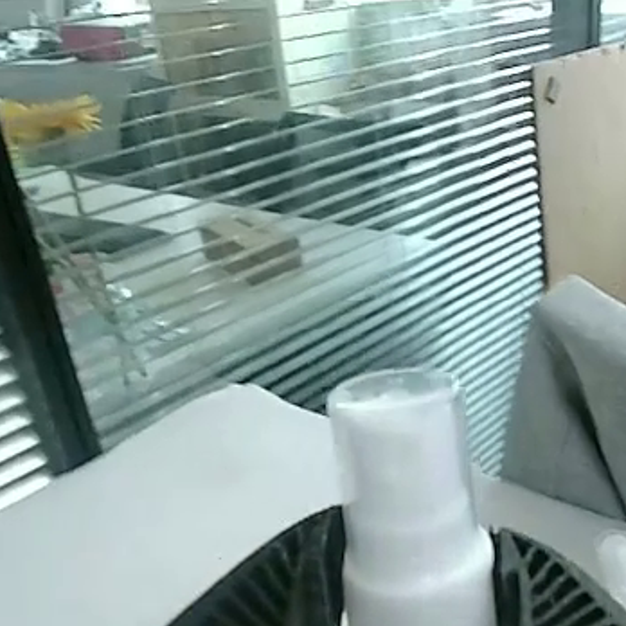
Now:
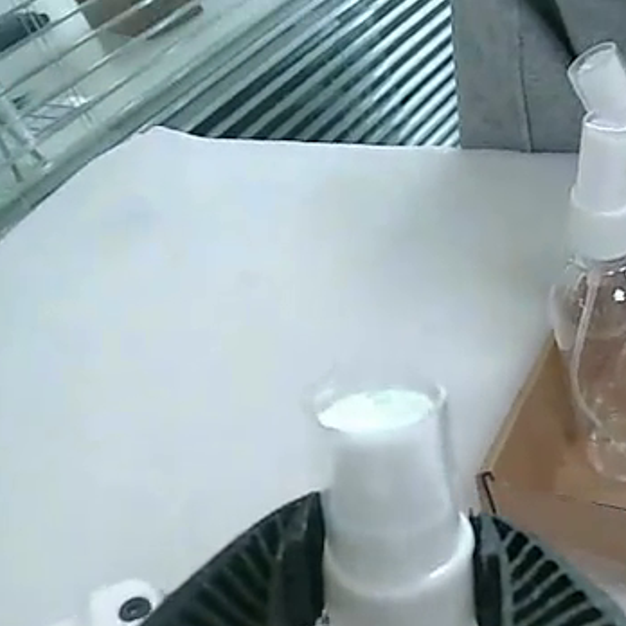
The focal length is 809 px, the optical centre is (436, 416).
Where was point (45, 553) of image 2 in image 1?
out of view
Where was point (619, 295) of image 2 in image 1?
out of view
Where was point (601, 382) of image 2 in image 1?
out of view
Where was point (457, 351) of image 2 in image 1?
out of view
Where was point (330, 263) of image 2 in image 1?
hidden
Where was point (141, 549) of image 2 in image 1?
out of view
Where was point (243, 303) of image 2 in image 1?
hidden
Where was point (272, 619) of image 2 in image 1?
on the gripper
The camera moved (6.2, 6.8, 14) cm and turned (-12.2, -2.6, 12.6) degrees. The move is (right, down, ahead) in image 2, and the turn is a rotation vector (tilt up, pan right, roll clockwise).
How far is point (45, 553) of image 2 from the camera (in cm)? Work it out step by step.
Same point in image 1: out of view, so can't triangulate
Depth by eye ≈ 39.1 cm
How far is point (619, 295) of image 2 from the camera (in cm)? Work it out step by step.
Same point in image 1: out of view, so can't triangulate
Depth by eye ≈ 26.9 cm
